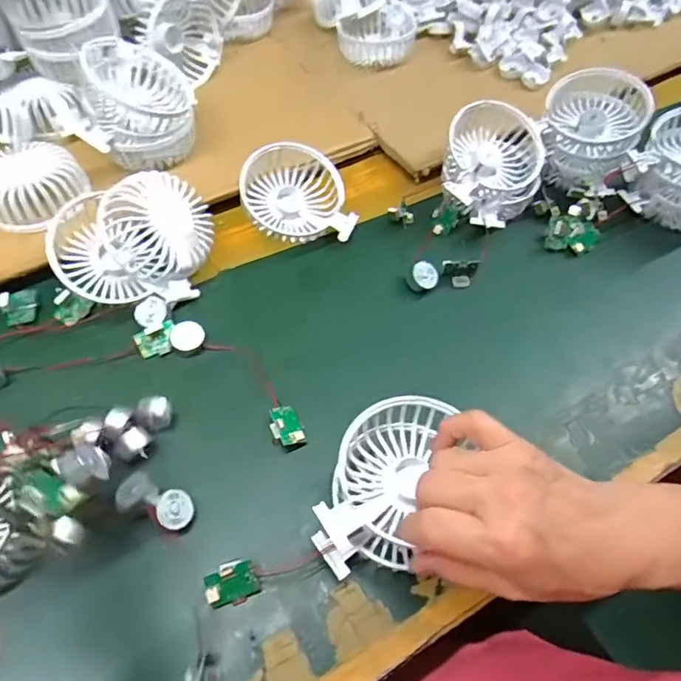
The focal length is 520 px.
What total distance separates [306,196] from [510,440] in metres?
0.302

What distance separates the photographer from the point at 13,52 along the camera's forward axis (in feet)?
1.556

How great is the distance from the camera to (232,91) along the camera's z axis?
569 mm

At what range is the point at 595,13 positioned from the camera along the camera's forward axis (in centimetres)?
65.1

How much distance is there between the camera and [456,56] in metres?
0.619

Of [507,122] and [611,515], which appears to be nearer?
[611,515]

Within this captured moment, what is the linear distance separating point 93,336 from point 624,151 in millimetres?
493

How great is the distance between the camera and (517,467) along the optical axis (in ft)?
0.831

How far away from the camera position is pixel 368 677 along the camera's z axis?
288 mm

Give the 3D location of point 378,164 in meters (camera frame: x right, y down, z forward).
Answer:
(0.039, -0.179, 0.525)

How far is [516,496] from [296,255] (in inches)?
11.50

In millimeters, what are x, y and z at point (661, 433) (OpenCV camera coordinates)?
(236, 68, 380)

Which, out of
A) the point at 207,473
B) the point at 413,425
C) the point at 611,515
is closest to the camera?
the point at 611,515

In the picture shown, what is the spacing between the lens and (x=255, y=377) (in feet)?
1.348

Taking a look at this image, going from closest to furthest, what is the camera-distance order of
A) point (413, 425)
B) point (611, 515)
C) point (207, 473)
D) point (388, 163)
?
point (611, 515)
point (413, 425)
point (207, 473)
point (388, 163)

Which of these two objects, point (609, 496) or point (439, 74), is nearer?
point (609, 496)

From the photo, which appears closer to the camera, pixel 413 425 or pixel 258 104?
pixel 413 425

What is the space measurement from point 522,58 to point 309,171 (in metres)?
0.305

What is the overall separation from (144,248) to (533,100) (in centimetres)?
44.6

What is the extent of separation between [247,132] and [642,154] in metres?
0.385

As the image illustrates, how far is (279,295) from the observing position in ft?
1.506

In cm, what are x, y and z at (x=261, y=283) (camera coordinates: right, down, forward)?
(-6.9, -5.0, 45.4)

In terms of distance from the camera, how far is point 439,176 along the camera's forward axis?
499 millimetres
